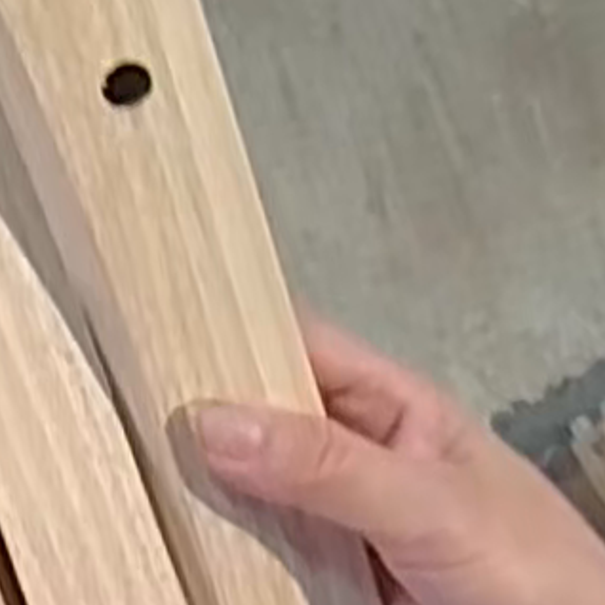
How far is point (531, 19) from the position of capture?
144.9cm

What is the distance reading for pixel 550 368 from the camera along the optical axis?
1.35 meters

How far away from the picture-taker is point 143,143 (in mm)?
304

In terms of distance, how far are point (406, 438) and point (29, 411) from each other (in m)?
0.09

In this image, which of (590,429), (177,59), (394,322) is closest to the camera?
(177,59)

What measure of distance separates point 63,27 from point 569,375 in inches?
43.55

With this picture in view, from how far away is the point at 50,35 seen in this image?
29.2cm

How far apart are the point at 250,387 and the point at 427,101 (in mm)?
1107

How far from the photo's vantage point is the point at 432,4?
144.6 centimetres

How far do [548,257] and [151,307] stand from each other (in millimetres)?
1100

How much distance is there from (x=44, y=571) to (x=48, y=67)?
118mm

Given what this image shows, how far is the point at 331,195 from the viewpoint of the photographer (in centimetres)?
137.3

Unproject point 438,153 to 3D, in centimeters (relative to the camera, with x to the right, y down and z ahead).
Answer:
(13.5, -14.9, 139.1)

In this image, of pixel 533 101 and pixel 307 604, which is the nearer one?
pixel 307 604

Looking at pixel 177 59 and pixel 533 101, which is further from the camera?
pixel 533 101

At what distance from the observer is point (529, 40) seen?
143.9cm

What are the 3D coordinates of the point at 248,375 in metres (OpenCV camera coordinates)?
(-0.013, 0.017, 0.323)

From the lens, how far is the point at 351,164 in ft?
4.51

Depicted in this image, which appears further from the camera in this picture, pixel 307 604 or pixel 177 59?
pixel 307 604

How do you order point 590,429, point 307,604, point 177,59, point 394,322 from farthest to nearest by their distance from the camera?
1. point 394,322
2. point 590,429
3. point 307,604
4. point 177,59

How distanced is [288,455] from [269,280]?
40 mm

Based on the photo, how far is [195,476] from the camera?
32.3cm

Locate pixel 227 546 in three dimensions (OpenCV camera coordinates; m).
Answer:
(-0.018, 0.059, 0.333)
